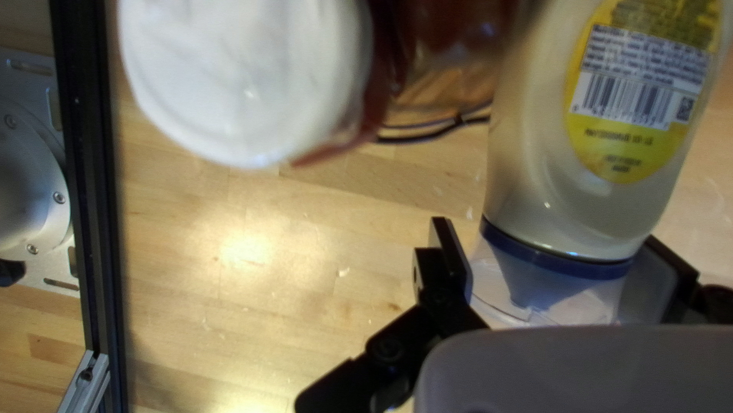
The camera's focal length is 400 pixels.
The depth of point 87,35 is 9.5 inches.
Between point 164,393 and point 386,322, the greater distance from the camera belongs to point 164,393.
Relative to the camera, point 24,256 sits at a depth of 12.5 inches.
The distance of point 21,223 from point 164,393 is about 7.4 inches.
